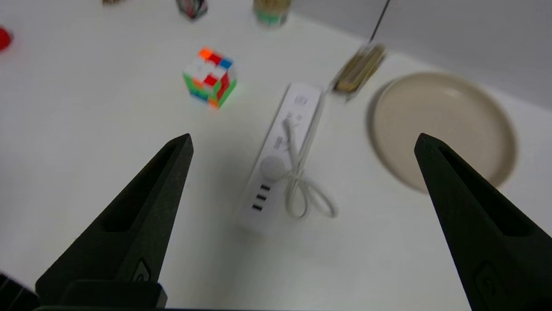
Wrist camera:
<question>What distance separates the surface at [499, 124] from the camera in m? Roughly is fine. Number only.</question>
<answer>0.43</answer>
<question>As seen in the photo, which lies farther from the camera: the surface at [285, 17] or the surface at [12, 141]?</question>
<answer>surface at [285, 17]</answer>
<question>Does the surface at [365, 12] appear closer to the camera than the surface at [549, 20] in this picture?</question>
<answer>No</answer>
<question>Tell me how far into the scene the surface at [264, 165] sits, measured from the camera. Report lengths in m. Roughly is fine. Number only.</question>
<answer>0.41</answer>
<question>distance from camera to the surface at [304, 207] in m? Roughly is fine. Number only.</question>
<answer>0.40</answer>
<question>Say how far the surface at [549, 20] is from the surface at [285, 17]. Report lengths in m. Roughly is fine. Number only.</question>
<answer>0.37</answer>
